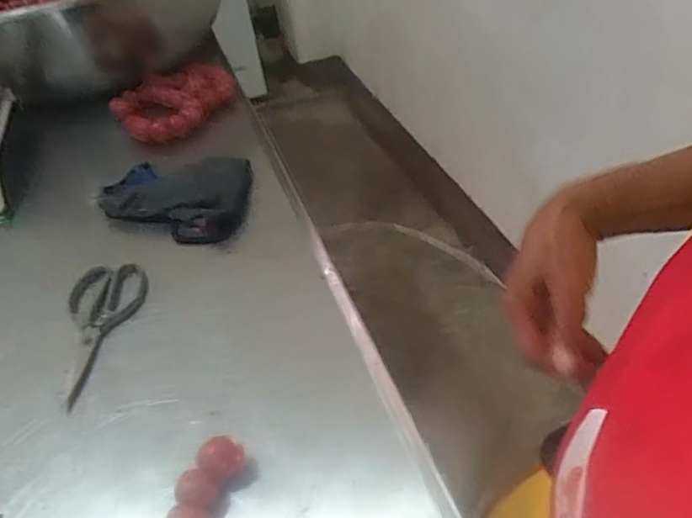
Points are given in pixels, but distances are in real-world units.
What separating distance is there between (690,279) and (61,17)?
1046mm

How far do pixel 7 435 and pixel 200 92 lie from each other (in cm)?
63.2

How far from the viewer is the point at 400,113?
1.752 m

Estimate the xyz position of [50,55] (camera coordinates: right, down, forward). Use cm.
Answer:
(-52.5, -36.3, 100.1)

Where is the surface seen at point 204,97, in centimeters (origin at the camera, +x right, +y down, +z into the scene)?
(-24.5, -28.0, 97.3)

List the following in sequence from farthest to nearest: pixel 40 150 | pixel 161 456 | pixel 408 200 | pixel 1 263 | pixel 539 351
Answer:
pixel 408 200 → pixel 40 150 → pixel 1 263 → pixel 161 456 → pixel 539 351

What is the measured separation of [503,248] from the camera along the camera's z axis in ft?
5.695

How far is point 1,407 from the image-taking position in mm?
611

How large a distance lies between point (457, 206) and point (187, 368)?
5.227 feet

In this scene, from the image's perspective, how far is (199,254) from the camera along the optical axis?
29.62 inches

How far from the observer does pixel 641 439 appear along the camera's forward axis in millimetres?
229

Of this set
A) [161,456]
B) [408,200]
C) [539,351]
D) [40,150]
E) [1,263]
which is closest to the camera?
[539,351]

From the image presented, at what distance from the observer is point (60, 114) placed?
1004 millimetres

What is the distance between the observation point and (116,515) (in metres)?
0.519

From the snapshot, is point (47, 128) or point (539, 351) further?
point (47, 128)

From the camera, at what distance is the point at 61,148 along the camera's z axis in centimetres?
100.4

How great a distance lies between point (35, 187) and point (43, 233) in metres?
0.131

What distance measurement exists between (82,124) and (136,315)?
20.67 inches

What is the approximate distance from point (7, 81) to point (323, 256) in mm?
746

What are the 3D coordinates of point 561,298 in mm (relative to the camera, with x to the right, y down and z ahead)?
(154, 28, 404)

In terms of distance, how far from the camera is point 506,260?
5.750ft

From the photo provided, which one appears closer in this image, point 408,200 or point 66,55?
point 66,55

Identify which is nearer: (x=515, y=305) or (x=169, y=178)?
(x=515, y=305)
